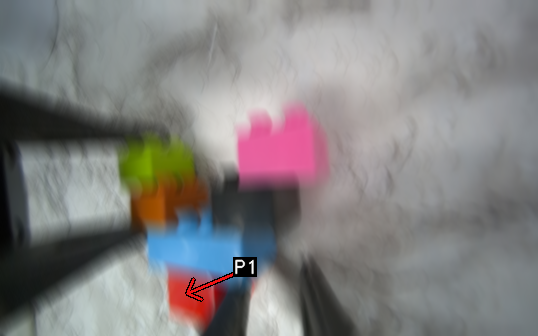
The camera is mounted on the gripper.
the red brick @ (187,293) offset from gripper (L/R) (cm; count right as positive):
-4.3
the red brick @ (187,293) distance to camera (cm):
9.5
